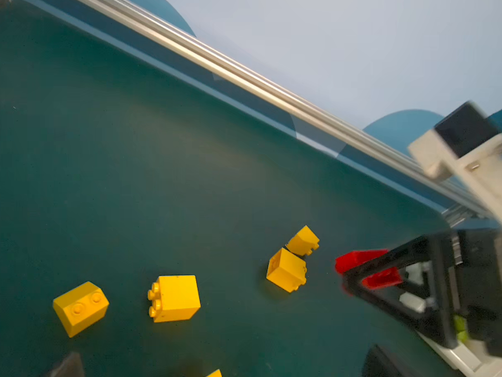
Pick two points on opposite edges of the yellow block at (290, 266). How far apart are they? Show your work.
Physical size ~ 4.1 cm
Edge pixels: (279, 285), (297, 256)
Size in pixels = sqrt((297 - 279)**2 + (285 - 256)**2) = 34 px
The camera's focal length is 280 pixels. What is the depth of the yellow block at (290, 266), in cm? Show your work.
Distance = focal length * physical size / size in pixels = 280 * 4.1 / 34 = 33.8 cm
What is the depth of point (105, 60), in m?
0.49
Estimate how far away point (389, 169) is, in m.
0.69
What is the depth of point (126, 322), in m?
0.26
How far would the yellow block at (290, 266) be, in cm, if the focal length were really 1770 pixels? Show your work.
Distance = focal length * physical size / size in pixels = 1770 * 4.1 / 34 = 213.4 cm
